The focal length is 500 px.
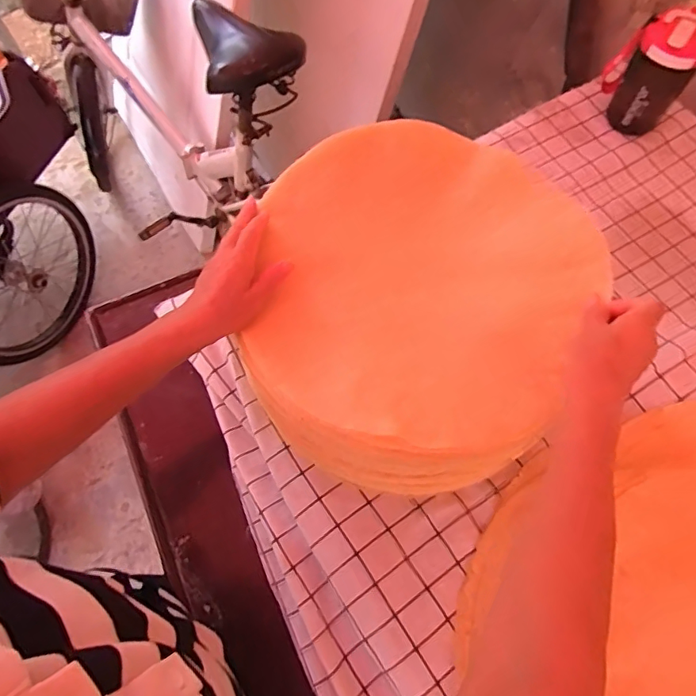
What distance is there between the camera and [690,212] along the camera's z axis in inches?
27.65

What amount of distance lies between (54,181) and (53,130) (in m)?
0.469

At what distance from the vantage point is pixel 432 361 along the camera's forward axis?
0.471 metres

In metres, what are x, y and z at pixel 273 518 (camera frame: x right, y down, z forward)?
(-0.083, 0.192, 0.557)

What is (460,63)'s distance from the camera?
132.8 centimetres

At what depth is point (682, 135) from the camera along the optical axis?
751 millimetres

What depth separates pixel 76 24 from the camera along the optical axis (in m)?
1.163

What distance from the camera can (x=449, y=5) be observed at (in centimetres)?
121.6

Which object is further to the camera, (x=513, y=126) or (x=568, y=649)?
(x=513, y=126)

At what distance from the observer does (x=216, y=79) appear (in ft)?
2.695

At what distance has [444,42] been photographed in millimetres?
1296

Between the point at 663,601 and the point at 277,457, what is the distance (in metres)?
0.399

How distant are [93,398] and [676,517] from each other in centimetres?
56.4

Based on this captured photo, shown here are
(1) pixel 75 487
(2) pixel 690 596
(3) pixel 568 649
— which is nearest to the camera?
(3) pixel 568 649

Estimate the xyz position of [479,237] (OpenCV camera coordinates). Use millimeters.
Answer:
(140, -117, 526)

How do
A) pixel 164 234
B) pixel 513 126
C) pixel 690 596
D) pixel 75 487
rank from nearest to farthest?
pixel 690 596 < pixel 513 126 < pixel 75 487 < pixel 164 234

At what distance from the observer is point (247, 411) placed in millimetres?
583

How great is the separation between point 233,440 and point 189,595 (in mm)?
170

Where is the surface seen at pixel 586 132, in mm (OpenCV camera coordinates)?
(364, -329, 759)

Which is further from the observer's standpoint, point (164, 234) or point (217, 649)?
point (164, 234)

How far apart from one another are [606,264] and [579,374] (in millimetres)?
134

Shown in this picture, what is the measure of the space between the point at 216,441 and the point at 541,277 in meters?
0.514

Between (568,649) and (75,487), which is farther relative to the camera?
(75,487)
